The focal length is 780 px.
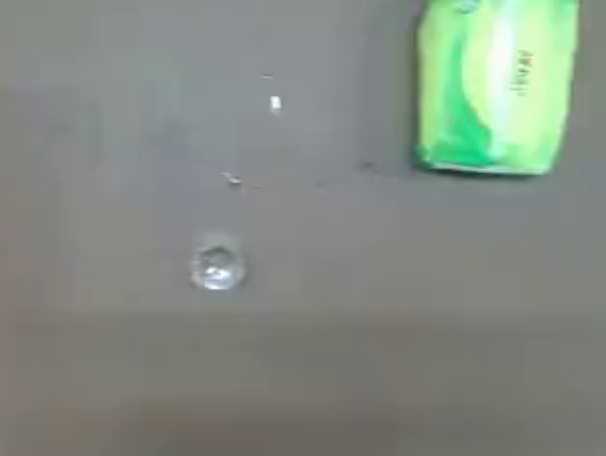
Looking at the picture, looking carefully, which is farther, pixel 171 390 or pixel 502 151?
pixel 171 390

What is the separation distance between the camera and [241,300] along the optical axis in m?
0.631

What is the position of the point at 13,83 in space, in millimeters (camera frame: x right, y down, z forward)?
(-228, -113, 607)

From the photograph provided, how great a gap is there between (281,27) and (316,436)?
33.2 centimetres

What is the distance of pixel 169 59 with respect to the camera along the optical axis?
616 millimetres

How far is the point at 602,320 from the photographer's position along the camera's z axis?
0.658 m

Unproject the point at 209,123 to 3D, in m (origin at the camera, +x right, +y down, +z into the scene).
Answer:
(-0.075, -0.081, 0.621)

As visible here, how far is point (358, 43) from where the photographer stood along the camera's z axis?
0.628 meters

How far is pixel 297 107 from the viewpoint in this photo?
0.627 metres

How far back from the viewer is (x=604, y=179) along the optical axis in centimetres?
65.1

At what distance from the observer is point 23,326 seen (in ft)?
2.020

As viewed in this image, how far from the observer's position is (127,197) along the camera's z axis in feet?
2.029

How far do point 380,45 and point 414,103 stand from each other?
0.172ft

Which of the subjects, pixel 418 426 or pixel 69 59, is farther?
pixel 418 426

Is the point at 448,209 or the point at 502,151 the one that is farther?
the point at 448,209

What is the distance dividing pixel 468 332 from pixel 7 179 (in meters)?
0.394

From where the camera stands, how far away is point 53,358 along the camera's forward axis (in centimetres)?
61.9

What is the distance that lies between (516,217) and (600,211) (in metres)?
0.069

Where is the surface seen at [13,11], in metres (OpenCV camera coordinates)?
(-0.225, -0.167, 0.604)

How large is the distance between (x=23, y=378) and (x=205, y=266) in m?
0.179

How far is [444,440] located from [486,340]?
92 mm
